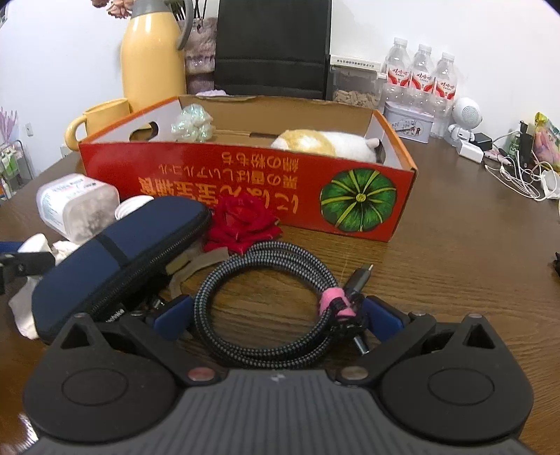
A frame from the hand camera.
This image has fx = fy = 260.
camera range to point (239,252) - 17.4cm
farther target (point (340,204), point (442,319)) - Point (340,204)
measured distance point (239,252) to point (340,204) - 8.4cm
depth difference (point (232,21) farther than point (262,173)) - 23.3cm
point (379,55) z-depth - 48.3cm
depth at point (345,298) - 13.1cm
